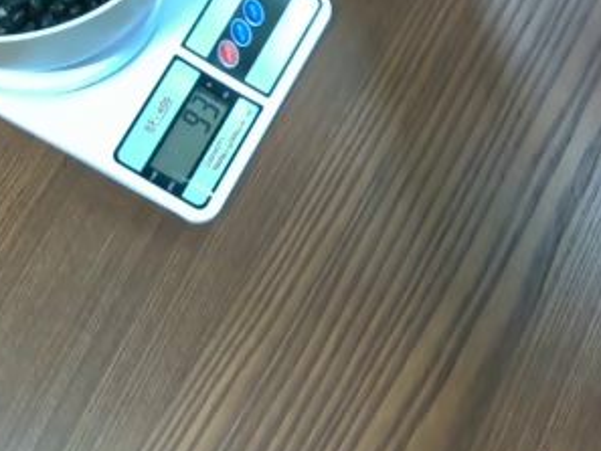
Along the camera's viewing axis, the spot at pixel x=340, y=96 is 382 mm out.
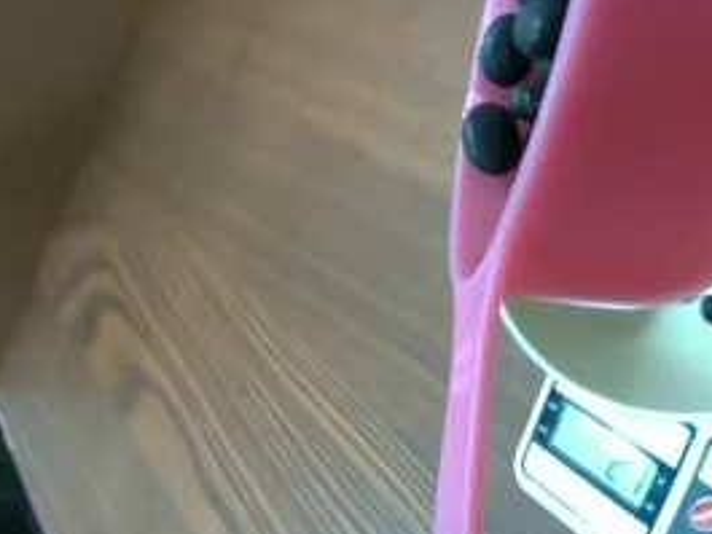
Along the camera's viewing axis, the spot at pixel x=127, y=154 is 840 mm out.
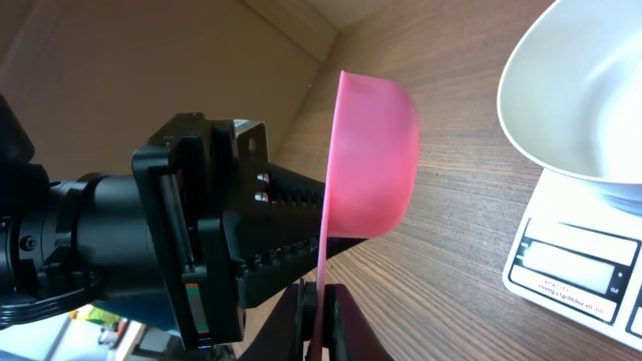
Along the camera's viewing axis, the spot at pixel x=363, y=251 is 433 mm out.
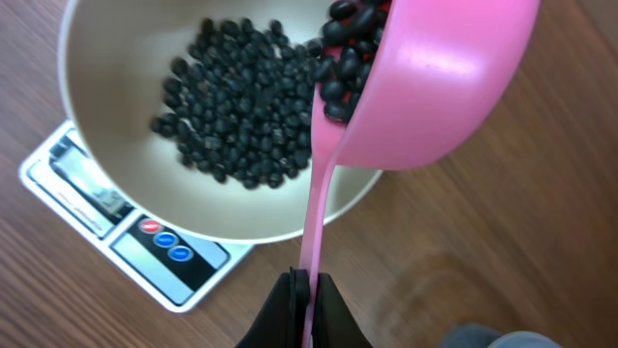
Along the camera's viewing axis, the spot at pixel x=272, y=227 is 168 mm out.
